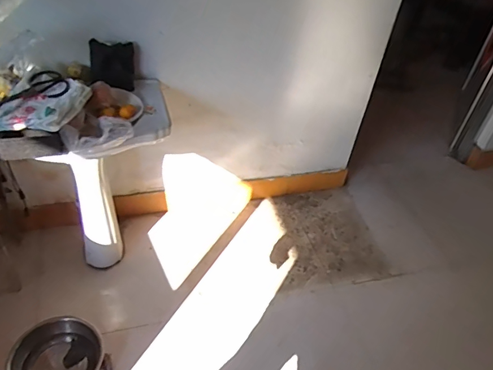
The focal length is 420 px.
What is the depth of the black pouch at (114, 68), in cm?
153.2
